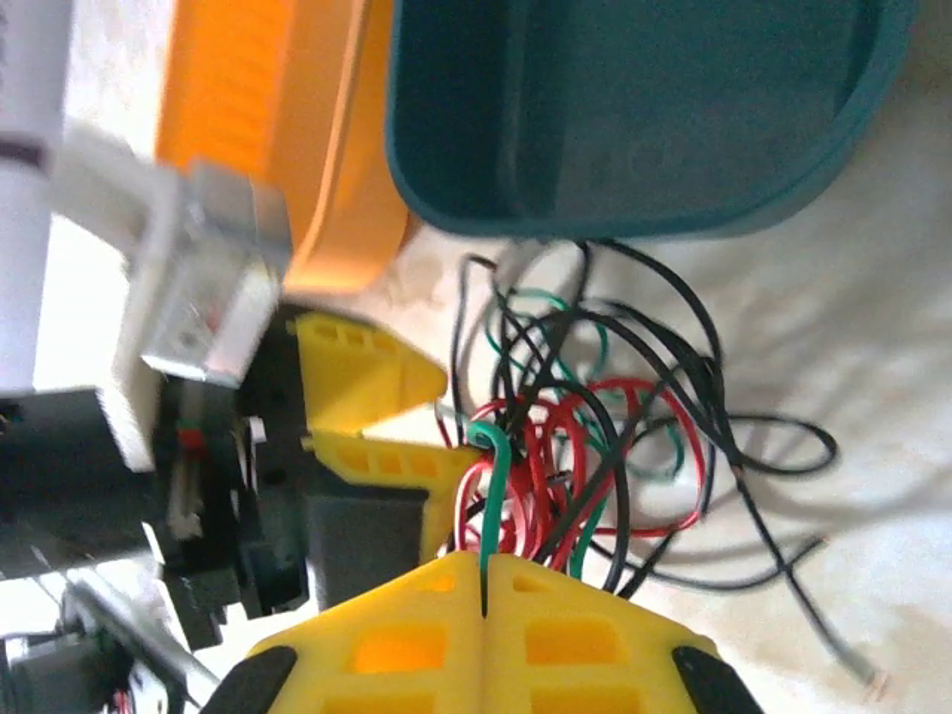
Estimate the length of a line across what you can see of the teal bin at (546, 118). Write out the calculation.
Real span ≈ 15.0 cm
Edges: (388, 119), (869, 119)
Span in the image = 869 - 388 = 481 px
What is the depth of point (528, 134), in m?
0.261
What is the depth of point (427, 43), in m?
0.225
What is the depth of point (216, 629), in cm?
17.0
